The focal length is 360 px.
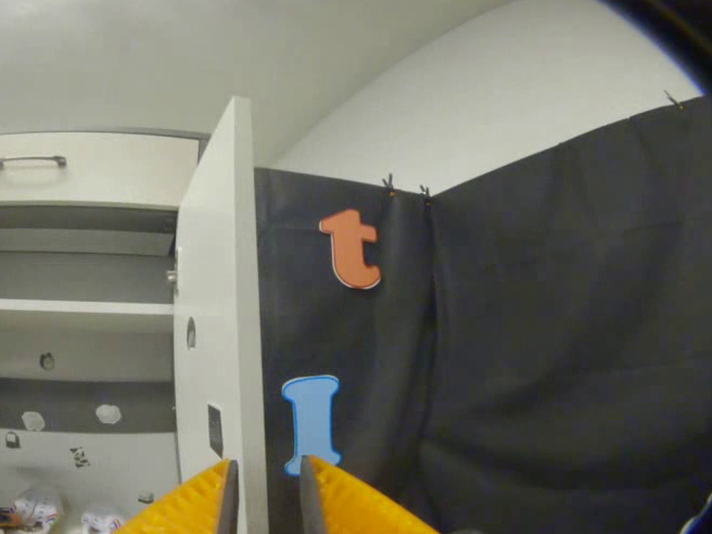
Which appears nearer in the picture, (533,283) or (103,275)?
(103,275)

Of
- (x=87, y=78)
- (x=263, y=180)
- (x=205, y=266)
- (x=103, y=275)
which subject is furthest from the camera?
(x=87, y=78)

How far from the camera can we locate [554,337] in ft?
2.579

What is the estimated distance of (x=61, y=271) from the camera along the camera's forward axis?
503mm

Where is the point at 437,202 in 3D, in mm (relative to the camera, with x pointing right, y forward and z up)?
(305, 1231, 267)

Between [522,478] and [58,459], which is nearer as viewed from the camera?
[58,459]

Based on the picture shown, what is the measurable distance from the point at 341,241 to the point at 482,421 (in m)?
0.673

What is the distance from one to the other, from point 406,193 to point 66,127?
43.38 inches

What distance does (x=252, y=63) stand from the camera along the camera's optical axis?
5.682 feet

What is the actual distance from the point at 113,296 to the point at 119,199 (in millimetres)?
301

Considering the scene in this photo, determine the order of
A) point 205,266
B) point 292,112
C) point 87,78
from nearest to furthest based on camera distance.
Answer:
point 205,266 → point 87,78 → point 292,112

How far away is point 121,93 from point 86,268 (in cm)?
183.3

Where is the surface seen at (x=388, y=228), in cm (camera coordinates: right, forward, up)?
(10.5, 109.8, 13.8)

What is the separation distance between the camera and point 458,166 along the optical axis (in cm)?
136.9

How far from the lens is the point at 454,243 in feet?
3.660

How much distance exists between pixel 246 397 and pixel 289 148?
2826 millimetres

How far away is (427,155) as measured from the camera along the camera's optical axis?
4.994ft

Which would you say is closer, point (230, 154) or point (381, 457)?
point (230, 154)

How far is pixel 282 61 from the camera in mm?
1781

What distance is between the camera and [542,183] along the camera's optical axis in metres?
0.961

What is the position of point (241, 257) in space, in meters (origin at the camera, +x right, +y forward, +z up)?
(-0.064, 0.191, 0.007)

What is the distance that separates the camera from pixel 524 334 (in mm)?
844

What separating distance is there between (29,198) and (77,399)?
1.471 feet
